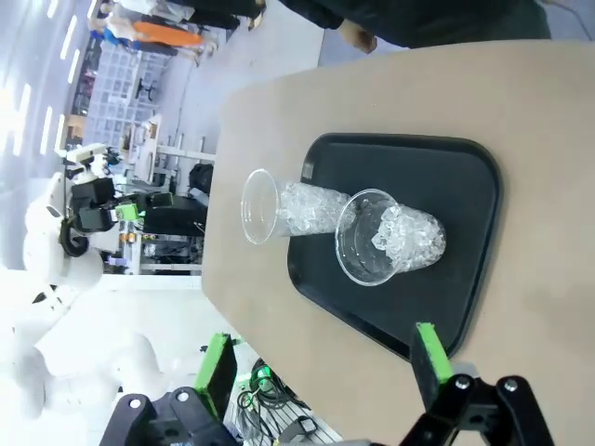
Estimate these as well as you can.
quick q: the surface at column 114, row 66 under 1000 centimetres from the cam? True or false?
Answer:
True
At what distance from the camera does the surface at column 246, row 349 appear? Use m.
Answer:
0.881 metres
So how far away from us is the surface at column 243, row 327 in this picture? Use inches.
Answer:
28.9 inches
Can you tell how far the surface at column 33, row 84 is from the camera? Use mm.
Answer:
3287 millimetres
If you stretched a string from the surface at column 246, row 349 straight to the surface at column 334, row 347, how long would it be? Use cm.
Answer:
45.7 centimetres
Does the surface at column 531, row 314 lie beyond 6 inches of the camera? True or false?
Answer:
True
